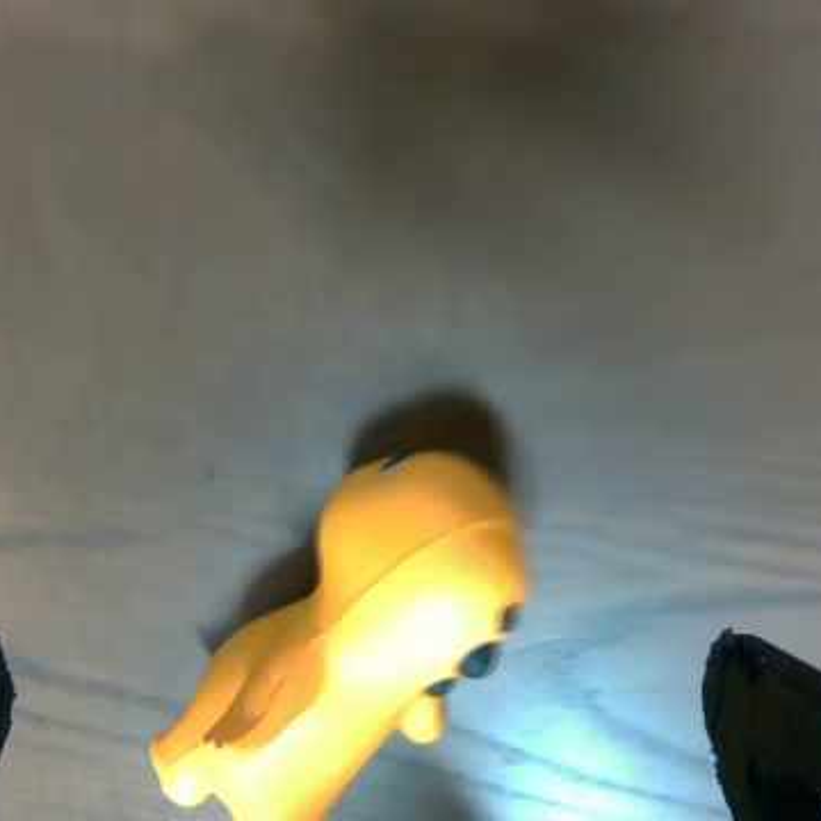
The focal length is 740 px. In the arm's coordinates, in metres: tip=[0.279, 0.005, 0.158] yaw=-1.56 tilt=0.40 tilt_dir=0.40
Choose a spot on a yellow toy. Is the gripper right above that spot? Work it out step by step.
Yellow toy: at (334, 673)
Where the gripper would land: (410, 494)
Gap right in the image ≈ -0.020 m
Gap up in the image ≈ -0.049 m
Image right, in the arm's axes = (cos(yaw), sin(yaw)) = (cos(-1.56), sin(-1.56)) = (0.011, -1.000)
Image up, in the arm's axes = (-sin(yaw), cos(yaw)) = (1.000, 0.011)
Move = gap right × image right + gap up × image up = -0.020 × (0.011, -1.000) + (-0.049) × (1.000, 0.011) = (-0.049, 0.019) m
Goal = tip + move = (0.279, 0.005) + (-0.049, 0.019) = (0.230, 0.024) m
Distance to move = √((-0.049)² + 0.019²) = 0.053 m
Lined up (within 0.02 m)? 0.053 ≥ 0.02, so no
